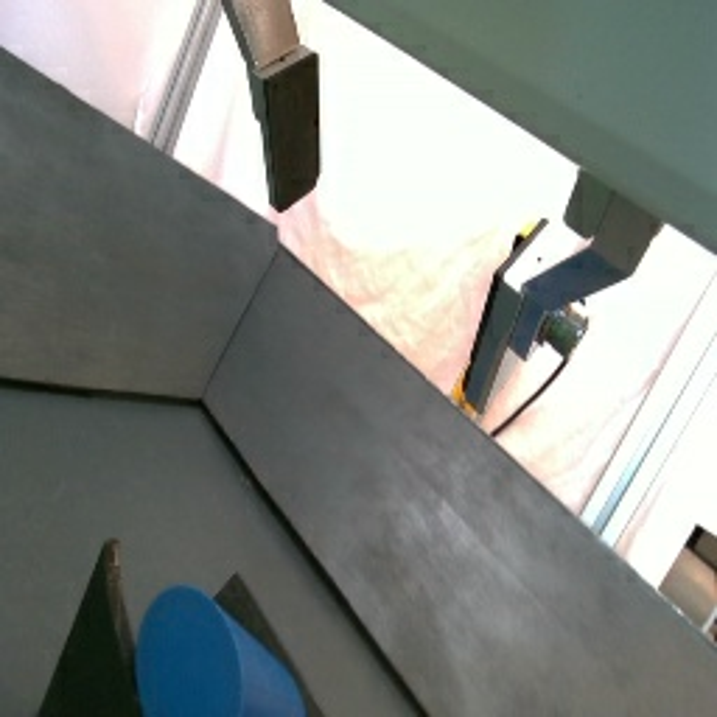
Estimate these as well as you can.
From where this photo was taken, how far away is point (351,158) in meters? Number only. -> 0.673
What distance is point (147,600) from the camera at in meters? Number only. -> 0.273
I want to know how far point (88,99) is from the camera. Give it in meters. Number only. -> 0.863
